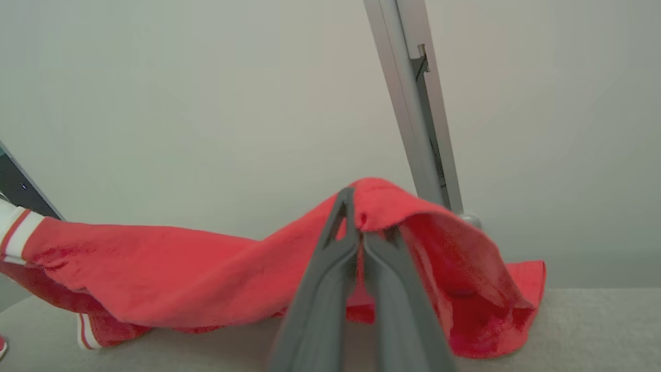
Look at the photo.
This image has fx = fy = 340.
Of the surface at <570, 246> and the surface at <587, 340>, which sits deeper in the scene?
From the camera's viewpoint, the farther of the surface at <570, 246> and the surface at <587, 340> is the surface at <570, 246>.

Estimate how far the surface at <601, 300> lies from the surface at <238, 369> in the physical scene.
The Euclidean distance from the surface at <238, 369> to the surface at <601, 300> measures 10.5 inches.

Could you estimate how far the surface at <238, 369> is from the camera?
The distance between the camera and the surface at <238, 369> comes out to 10.1 inches.

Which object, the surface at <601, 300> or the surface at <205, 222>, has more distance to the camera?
Of the surface at <601, 300> and the surface at <205, 222>, the camera is farther from the surface at <205, 222>.

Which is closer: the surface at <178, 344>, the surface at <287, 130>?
Checking the surface at <178, 344> against the surface at <287, 130>, the one with less depth is the surface at <178, 344>.

